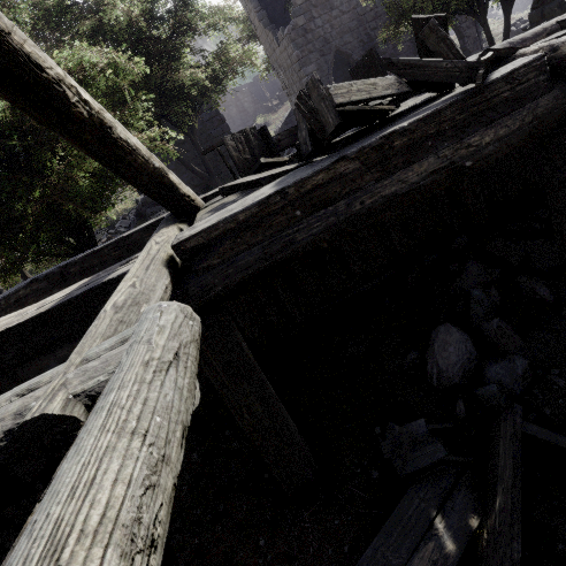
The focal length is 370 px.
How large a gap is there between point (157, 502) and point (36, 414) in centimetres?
81

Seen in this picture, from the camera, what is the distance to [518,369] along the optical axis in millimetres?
5018

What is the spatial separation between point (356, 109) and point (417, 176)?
3.24 ft

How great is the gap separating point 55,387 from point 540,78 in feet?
16.1

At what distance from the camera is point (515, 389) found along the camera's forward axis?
495cm

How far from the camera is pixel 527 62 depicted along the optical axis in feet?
11.3

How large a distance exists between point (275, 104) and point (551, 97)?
52511mm

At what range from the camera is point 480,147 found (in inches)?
144

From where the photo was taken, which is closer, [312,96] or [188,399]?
[188,399]

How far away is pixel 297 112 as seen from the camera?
12.9ft

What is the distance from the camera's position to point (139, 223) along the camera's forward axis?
18.1 m

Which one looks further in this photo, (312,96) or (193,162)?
(193,162)

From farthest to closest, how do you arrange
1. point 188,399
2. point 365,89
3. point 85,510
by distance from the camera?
point 365,89 → point 188,399 → point 85,510

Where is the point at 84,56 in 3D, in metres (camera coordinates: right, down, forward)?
(-3.32, -3.83, 6.16)

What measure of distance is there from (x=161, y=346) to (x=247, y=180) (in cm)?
277

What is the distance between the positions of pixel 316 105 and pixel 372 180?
3.06 feet

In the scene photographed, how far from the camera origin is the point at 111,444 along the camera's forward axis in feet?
4.20

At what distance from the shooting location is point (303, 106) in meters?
3.70

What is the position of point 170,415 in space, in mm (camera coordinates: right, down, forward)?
(-443, 523, 1561)

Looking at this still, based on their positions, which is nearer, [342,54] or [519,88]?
[519,88]

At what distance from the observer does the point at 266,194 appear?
3639 mm

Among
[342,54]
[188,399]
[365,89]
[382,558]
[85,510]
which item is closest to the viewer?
[85,510]

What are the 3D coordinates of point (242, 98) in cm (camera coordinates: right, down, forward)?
(-556, -2557, 4931)
